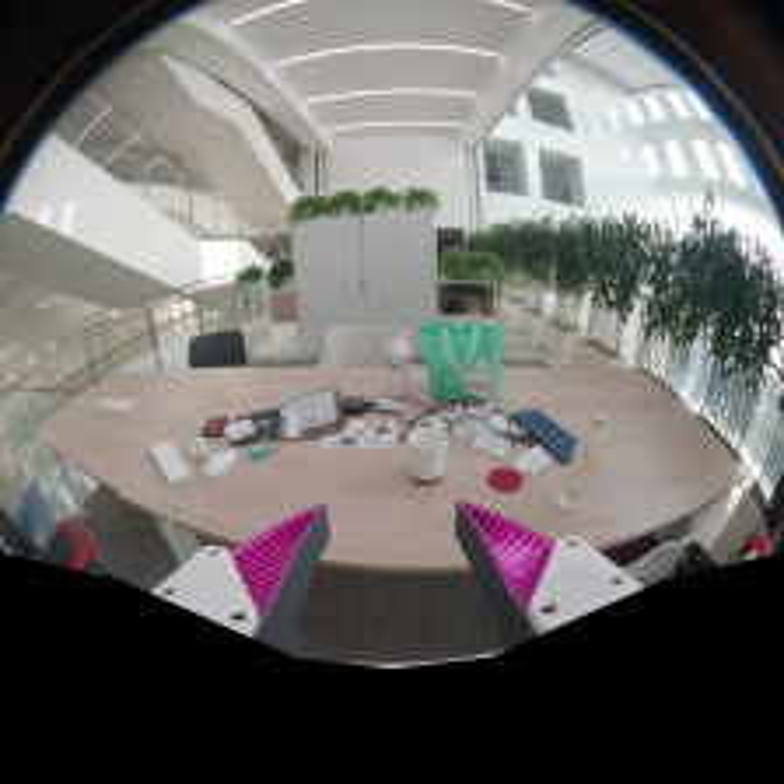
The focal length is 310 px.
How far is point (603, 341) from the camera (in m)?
2.90
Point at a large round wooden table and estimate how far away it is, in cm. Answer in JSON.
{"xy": [351, 509], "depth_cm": 60.9}
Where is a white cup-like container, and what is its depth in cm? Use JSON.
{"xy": [428, 449], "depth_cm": 63.4}
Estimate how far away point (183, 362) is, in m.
3.82
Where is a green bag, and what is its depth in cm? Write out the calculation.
Position in the image: (460, 355)
Opposite edges: (425, 362), (498, 362)
Size in pixels = 498 − 425 = 73 px
Physical size ≈ 24.8 cm
Distance from the camera = focal length × physical size ÷ size in pixels = 310 × 24.8 ÷ 73 = 105.3 cm
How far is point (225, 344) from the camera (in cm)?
179.9
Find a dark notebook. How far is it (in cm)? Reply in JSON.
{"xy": [547, 435], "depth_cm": 80.3}
